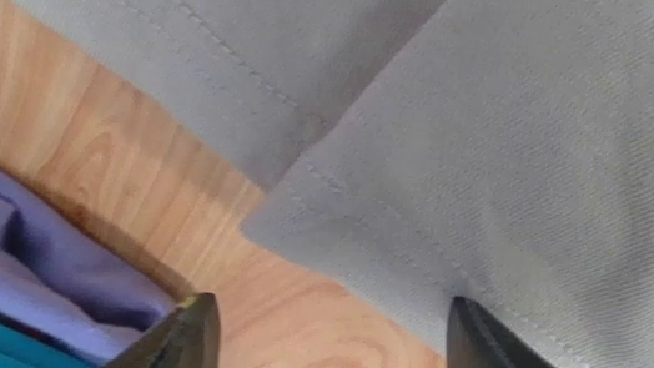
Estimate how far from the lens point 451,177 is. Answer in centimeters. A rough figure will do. about 14 centimeters
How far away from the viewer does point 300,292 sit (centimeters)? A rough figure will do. about 18 centimeters
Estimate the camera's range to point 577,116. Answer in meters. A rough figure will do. about 0.13 meters
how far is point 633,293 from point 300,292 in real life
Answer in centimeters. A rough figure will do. about 7 centimeters
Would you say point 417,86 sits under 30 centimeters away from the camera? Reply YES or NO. YES
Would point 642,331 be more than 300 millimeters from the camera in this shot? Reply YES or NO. NO
